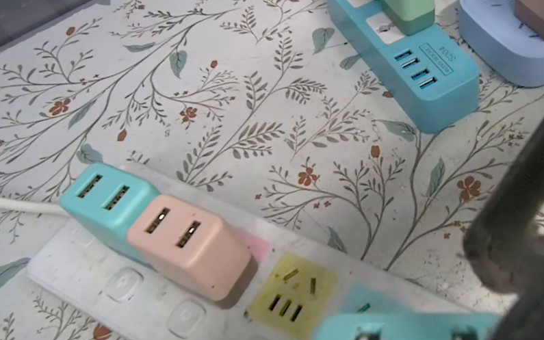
the spot at (150, 189) camera distance: 242 millimeters
the spot at (118, 104) depth from viewpoint: 409 millimeters
farther target (the spot at (352, 144), the spot at (409, 208)): the spot at (352, 144)
